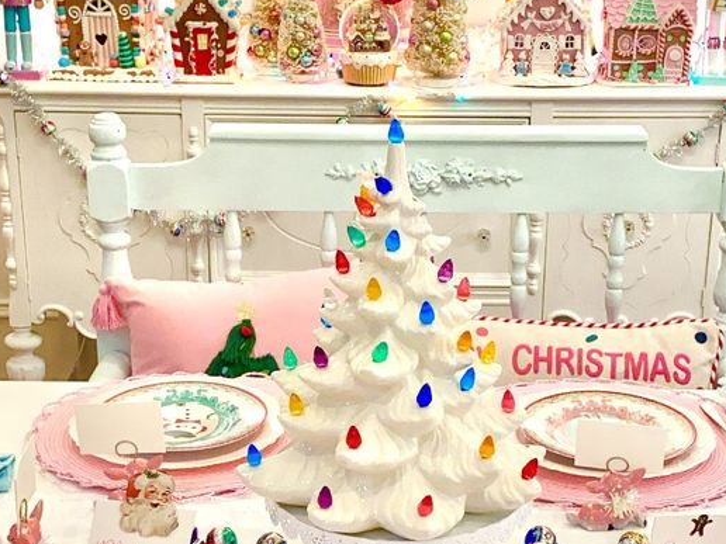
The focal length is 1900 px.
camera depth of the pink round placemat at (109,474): 2.209 m.
